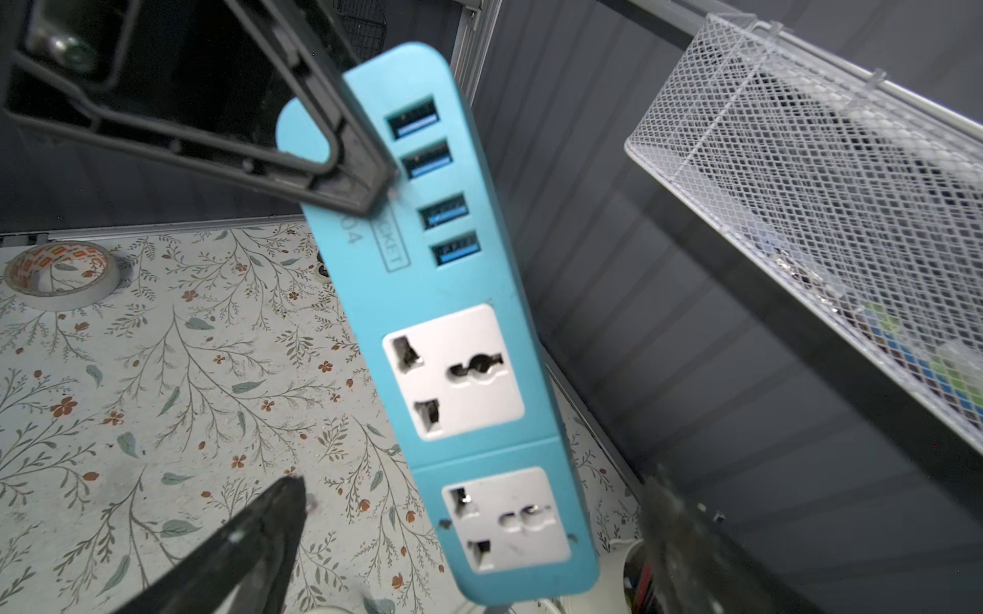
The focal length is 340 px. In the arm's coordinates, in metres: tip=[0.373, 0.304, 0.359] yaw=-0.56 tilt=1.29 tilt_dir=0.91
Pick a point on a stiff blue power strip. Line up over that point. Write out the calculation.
Stiff blue power strip: at (418, 263)
Spot straight below the gripper: (451, 525)
Offset right in the image ≈ -0.031 m
Offset up in the image ≈ 0.041 m
Image right, in the arm's axes = (cos(yaw), sin(yaw)) = (cos(-0.56), sin(-0.56)) = (0.847, -0.531)
Image up, in the arm's axes = (-sin(yaw), cos(yaw)) = (0.531, 0.847)
Move = offset right × image right + offset up × image up = -0.031 × (0.847, -0.531) + 0.041 × (0.531, 0.847) = (-0.004, 0.051) m
Goal = tip + move = (0.373, 0.304) + (-0.004, 0.051) = (0.369, 0.355) m
Length of the move = √((-0.004)² + 0.051²) = 0.051 m
Lined up before the move (within 0.02 m)? 0.051 ≥ 0.02, so no
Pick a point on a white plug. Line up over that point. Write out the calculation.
White plug: at (448, 354)
Spot straight below the gripper: (451, 525)
Offset right in the image ≈ -0.016 m
Offset up in the image ≈ 0.028 m
Image right, in the arm's axes = (cos(yaw), sin(yaw)) = (cos(-0.56), sin(-0.56)) = (0.847, -0.531)
Image up, in the arm's axes = (-sin(yaw), cos(yaw)) = (0.531, 0.847)
Move = offset right × image right + offset up × image up = -0.016 × (0.847, -0.531) + 0.028 × (0.531, 0.847) = (0.001, 0.032) m
Goal = tip + move = (0.373, 0.304) + (0.001, 0.032) = (0.374, 0.336) m
Length of the move = √(0.001² + 0.032²) = 0.032 m
Lined up before the move (within 0.02 m)? 0.032 ≥ 0.02, so no
